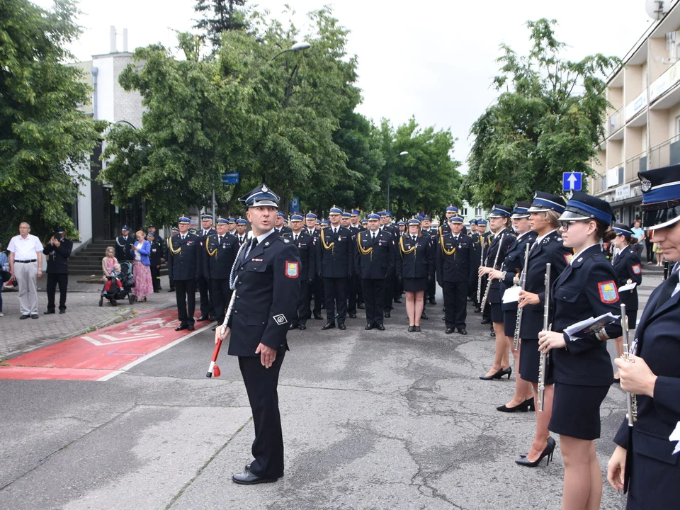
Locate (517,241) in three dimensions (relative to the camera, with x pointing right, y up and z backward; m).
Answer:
(1.78, 0.13, -5.84)

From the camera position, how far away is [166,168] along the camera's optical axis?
50.6 feet

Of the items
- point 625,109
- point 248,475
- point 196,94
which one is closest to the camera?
point 248,475

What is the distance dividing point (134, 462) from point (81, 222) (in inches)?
943

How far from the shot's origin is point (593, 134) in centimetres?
1895

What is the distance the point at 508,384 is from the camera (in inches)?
278

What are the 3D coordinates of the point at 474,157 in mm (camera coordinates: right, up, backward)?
(5305, 3848, -22985)

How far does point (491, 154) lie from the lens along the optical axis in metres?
20.0

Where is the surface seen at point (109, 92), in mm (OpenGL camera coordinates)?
(-11608, 8189, -29639)

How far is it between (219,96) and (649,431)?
15421mm

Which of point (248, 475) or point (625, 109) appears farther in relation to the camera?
point (625, 109)

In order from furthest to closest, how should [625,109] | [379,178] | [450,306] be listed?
[379,178]
[625,109]
[450,306]

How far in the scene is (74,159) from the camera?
1361cm

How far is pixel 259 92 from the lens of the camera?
1863cm

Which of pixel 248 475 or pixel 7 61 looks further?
pixel 7 61

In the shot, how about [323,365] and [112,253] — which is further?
[112,253]

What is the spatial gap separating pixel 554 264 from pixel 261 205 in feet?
7.71

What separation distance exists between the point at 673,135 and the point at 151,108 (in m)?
22.6

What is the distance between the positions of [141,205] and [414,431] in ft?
77.9

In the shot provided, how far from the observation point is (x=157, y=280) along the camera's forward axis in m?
18.8

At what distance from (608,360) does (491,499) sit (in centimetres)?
135

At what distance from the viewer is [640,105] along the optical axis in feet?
96.5

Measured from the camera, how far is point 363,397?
645cm
